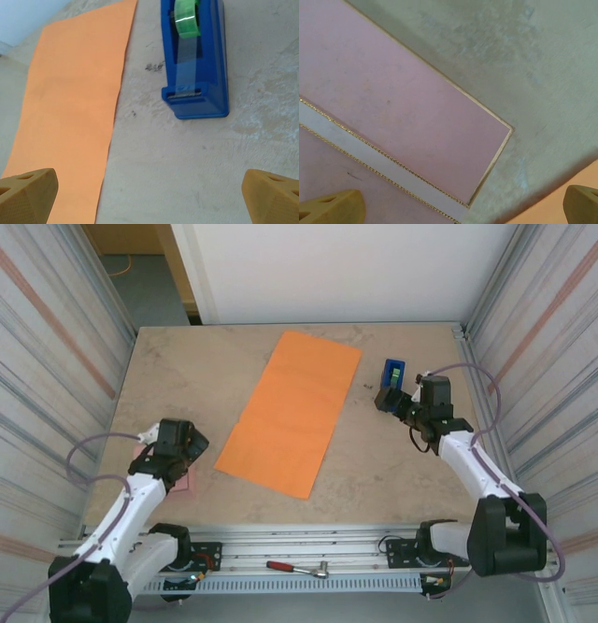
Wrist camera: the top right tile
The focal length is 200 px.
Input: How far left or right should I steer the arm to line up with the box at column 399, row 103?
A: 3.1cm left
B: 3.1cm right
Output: A: 3.1cm left
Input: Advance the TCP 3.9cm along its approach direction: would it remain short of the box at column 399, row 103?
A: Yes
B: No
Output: B: No
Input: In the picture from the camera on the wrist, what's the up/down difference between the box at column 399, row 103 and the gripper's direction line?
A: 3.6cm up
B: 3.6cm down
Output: A: 3.6cm up
